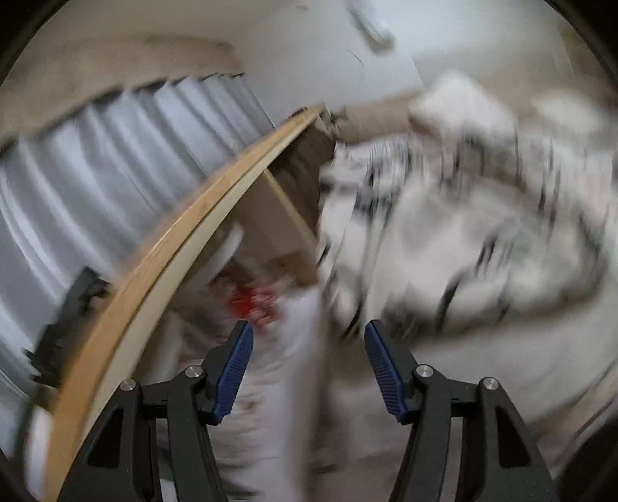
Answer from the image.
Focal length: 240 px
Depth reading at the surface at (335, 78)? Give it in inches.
37.5 inches.

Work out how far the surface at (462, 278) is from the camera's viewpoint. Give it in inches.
4.9 inches.

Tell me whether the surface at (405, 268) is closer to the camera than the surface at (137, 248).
Yes.

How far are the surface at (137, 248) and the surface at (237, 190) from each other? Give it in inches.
11.2 inches.

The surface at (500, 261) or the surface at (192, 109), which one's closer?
The surface at (500, 261).

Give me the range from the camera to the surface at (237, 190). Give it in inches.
10.7 inches.

